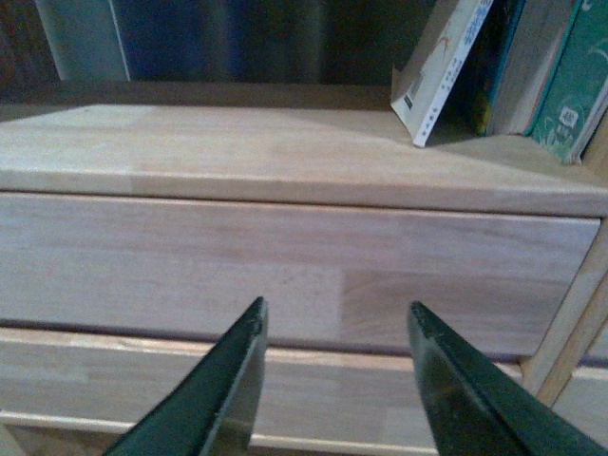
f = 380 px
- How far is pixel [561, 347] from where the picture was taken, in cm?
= 30.8
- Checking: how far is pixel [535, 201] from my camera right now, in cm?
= 24.1
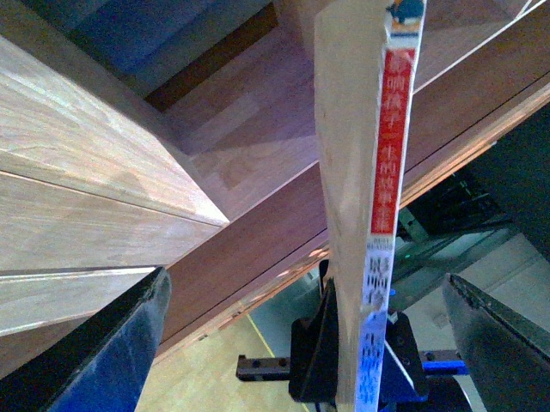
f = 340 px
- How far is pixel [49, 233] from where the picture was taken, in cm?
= 32.5
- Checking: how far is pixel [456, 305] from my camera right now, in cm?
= 9.6
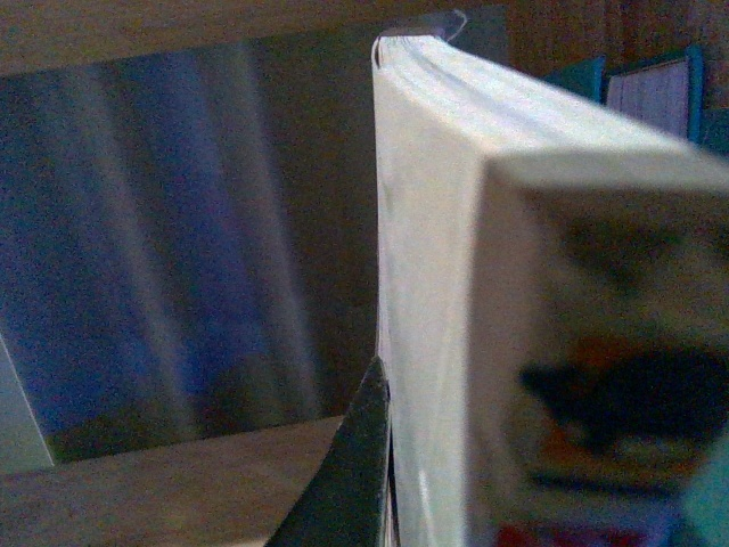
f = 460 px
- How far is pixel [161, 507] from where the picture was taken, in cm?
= 35.7
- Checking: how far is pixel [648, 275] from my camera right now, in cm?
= 7.4
